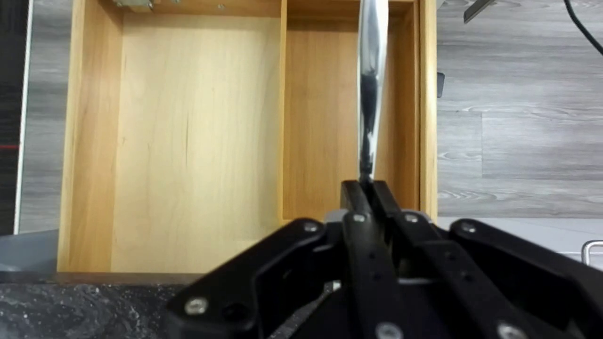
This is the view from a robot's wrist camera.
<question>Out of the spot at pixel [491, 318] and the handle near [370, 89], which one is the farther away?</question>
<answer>handle near [370, 89]</answer>
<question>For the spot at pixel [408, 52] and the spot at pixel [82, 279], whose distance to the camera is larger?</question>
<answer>spot at pixel [408, 52]</answer>
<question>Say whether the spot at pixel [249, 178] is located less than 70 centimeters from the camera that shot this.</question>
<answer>yep</answer>
